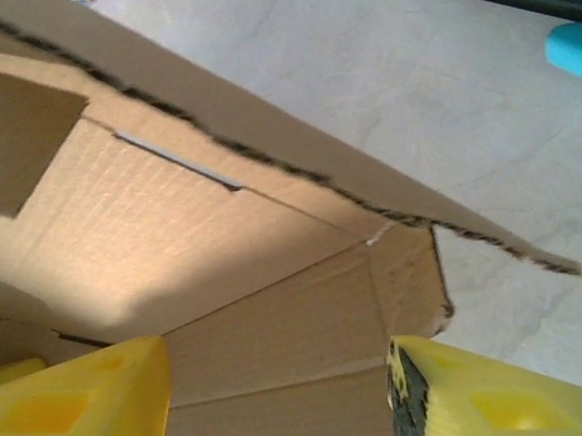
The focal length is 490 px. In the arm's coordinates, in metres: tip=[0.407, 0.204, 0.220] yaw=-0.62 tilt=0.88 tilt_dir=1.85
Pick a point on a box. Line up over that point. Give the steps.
Box: pixel (87, 193)
Going straight down, the gripper lands at: (561, 258)
Offset right in the image ≈ -0.091 m
Offset up in the image ≈ 0.032 m
Image right, in the arm's axes = (cos(yaw), sin(yaw)) = (cos(-0.62), sin(-0.62)) = (0.814, -0.581)
Image up, in the arm's axes = (-sin(yaw), cos(yaw)) = (0.581, 0.814)
Move = offset right × image right + offset up × image up = -0.091 × (0.814, -0.581) + 0.032 × (0.581, 0.814) = (-0.055, 0.079) m
Target = tip + move = (0.407, 0.204) + (-0.055, 0.079) = (0.352, 0.283) m
Length of the move = √((-0.055)² + 0.079²) = 0.096 m
Lined up already (within 0.02 m)? 0.096 ≥ 0.02, so no
